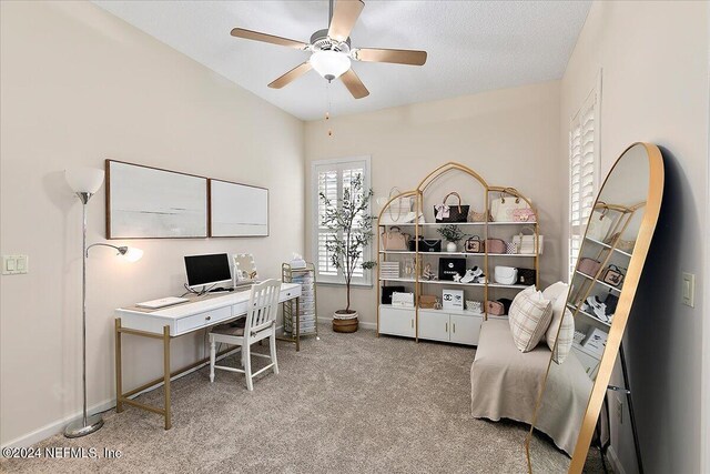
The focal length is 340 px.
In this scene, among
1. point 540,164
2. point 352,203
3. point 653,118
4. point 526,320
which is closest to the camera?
point 653,118

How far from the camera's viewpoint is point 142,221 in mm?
2879

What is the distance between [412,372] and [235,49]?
3447 mm

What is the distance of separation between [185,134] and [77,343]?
6.45 feet

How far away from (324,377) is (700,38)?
3171 millimetres

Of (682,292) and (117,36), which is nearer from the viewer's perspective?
(682,292)

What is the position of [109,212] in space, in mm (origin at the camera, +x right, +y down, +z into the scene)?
(-1897, -188, 2643)

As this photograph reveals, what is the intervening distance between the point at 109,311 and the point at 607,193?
347cm

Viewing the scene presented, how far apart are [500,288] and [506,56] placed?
97.6 inches

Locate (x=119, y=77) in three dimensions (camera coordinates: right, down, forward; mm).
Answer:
(-1872, -1268, 2719)

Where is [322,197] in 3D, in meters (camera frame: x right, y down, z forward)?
(-0.48, -0.58, 4.98)

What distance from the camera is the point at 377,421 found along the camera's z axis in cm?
246

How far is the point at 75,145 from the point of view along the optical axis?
8.03 feet

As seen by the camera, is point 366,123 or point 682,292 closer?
point 682,292

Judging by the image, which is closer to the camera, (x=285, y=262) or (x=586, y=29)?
(x=586, y=29)

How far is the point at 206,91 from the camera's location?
349cm

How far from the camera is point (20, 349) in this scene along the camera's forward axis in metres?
2.16

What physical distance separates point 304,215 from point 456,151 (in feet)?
7.72

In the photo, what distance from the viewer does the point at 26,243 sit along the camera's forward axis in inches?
86.1

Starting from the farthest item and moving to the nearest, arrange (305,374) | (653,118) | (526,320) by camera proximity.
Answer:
(305,374) > (526,320) > (653,118)

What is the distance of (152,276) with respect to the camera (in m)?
3.00

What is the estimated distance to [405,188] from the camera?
457 cm

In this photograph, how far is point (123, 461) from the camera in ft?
6.67
